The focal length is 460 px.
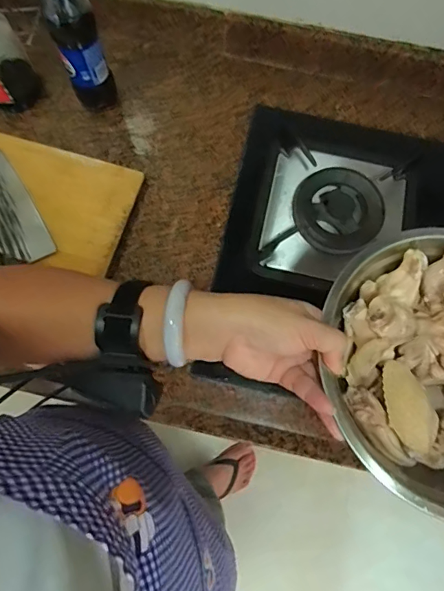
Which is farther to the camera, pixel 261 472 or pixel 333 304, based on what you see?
pixel 261 472

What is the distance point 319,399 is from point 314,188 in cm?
36.6

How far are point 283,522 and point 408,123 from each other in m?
1.186

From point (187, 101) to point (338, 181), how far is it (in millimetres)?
278

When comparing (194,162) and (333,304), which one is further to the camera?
(194,162)

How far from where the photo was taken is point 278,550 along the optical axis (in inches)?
56.04

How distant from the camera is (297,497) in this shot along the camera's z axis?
144.7cm

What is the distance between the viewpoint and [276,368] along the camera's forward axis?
0.392 metres

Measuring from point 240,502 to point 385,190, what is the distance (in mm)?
1098

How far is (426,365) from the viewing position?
42.6cm

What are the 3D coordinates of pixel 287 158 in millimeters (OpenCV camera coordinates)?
(100, -211, 668)

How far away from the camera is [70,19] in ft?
1.760

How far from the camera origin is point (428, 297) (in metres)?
0.433

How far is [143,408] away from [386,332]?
210 millimetres

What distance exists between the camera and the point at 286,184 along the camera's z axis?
668mm

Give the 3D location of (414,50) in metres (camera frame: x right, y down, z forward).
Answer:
(0.294, -0.376, 0.644)

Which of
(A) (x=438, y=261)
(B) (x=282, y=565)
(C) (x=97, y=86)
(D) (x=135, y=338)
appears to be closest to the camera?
(D) (x=135, y=338)

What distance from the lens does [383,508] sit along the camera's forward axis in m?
1.406

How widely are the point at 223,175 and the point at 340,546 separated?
1.196m

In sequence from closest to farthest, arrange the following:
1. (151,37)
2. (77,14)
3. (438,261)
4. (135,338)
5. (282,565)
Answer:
1. (135,338)
2. (438,261)
3. (77,14)
4. (151,37)
5. (282,565)

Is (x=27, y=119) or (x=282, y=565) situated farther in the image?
(x=282, y=565)

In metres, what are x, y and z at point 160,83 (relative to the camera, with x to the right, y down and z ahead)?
(-0.101, -0.351, 0.709)

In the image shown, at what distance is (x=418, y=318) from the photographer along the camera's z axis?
1.466ft
